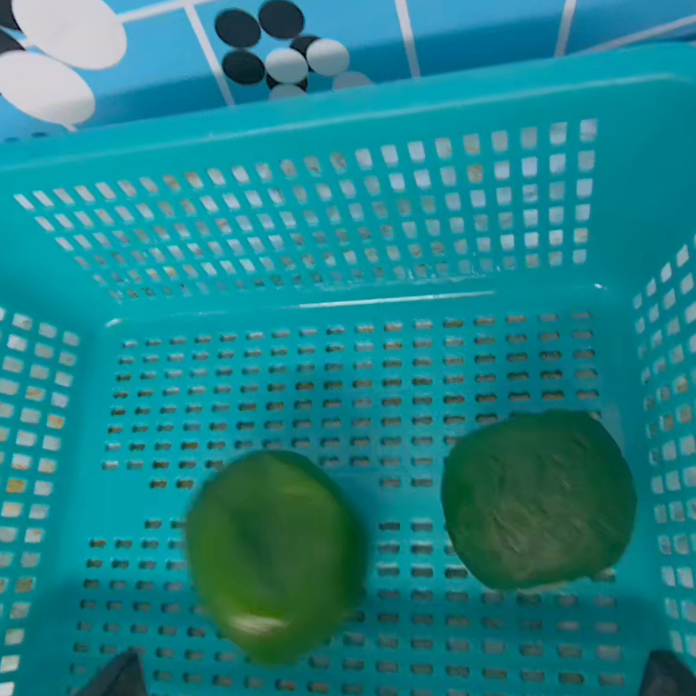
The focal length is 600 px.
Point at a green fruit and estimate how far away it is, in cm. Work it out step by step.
Position in the image: (274, 529)
Edges: (221, 470), (328, 636)
Span in pixels = √((328 - 221)² + (636 - 470)²) = 197 px
Real span ≈ 7.4 cm
Distance from the camera = focal length · real span / span in pixels = 600 · 7.4 / 197 = 22.5 cm
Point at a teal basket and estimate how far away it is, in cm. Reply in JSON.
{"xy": [334, 277], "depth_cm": 30.1}
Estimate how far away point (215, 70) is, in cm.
36.2
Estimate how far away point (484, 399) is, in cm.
28.9
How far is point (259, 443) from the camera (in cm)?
30.2
